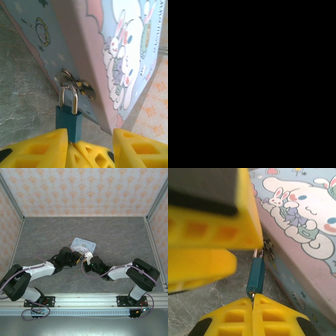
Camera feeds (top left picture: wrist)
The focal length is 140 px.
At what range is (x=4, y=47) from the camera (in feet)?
0.354

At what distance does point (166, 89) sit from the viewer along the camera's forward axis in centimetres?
67.8

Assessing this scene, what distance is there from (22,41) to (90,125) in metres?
0.199

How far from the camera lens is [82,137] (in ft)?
0.840

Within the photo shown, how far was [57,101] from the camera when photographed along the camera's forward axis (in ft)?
0.571

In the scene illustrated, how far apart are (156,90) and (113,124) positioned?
660 millimetres

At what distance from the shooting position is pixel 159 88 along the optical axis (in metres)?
0.696

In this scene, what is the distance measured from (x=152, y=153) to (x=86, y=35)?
6.6 centimetres

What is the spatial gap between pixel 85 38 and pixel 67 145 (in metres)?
0.070

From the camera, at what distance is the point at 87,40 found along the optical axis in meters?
0.066

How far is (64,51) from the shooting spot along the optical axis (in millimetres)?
85

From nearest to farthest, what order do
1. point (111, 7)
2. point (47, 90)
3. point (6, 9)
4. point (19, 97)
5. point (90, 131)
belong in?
1. point (111, 7)
2. point (6, 9)
3. point (19, 97)
4. point (47, 90)
5. point (90, 131)

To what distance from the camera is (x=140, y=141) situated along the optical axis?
2.77 inches

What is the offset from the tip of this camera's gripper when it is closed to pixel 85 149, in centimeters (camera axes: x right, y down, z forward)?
(-0.3, 2.0, 2.3)

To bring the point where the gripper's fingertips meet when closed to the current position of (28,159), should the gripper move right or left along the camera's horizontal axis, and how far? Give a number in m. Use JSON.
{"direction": "left", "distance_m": 0.028}

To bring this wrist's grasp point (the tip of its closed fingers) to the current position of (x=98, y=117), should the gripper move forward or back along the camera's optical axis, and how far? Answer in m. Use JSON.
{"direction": "forward", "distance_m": 0.038}

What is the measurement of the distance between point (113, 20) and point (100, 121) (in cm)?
9.4

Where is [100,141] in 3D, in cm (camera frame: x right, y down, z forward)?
(4.1, 14.3, 33.9)

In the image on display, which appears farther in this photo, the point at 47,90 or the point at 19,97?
the point at 47,90

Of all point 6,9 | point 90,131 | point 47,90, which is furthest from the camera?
point 90,131

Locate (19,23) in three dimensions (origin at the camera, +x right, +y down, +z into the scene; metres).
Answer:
(-0.046, -0.043, 0.099)

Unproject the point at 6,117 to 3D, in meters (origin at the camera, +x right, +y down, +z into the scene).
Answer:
(-0.071, 0.031, 0.127)

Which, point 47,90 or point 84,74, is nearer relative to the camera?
point 84,74

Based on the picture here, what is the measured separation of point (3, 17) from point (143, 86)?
0.550 ft

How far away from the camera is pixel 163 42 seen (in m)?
0.565

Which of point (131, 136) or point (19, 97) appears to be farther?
point (19, 97)

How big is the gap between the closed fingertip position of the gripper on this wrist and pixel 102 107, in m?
0.025
